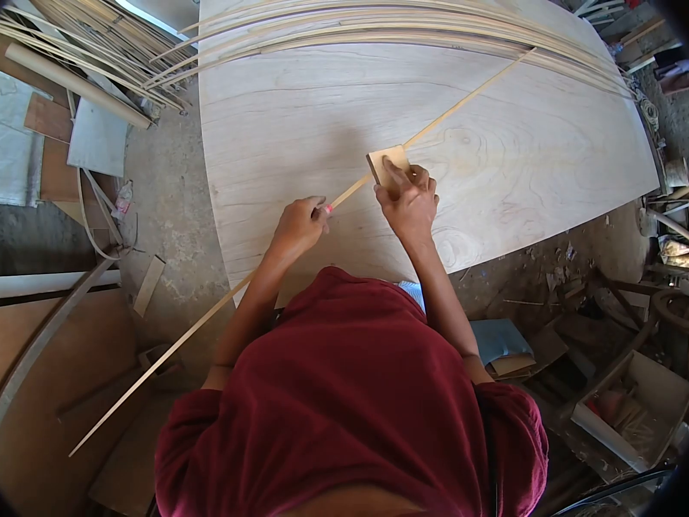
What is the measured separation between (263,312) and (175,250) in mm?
1192

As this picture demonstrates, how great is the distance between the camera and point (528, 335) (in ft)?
4.121

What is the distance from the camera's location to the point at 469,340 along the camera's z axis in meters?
0.360

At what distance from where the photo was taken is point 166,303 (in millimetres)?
1226

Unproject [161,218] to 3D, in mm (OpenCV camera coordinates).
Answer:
(-1006, -216, 1199)

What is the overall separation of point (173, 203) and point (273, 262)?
123.1 cm

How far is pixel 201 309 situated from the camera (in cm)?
126.2

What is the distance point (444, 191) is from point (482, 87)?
0.372 metres

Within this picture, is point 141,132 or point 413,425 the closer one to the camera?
point 413,425

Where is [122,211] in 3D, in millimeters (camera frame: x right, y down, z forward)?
(-1311, -269, 1142)

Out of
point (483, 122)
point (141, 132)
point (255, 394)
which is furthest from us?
point (141, 132)

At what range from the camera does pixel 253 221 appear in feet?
1.700

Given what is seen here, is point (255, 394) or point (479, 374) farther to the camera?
point (479, 374)

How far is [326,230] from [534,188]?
0.616 meters

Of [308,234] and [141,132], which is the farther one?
[141,132]

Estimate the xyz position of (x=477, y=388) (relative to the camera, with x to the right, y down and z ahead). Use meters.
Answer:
(0.148, 0.142, 0.239)

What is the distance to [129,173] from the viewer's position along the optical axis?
1.149 meters

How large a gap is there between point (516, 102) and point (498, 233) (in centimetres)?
43.6

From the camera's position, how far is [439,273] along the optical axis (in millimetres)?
364

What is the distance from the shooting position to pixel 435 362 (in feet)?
0.740

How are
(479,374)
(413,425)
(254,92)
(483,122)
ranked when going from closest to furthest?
1. (413,425)
2. (479,374)
3. (254,92)
4. (483,122)

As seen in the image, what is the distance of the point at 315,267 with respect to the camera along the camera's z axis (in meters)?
0.533

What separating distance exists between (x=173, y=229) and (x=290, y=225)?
121.7 cm
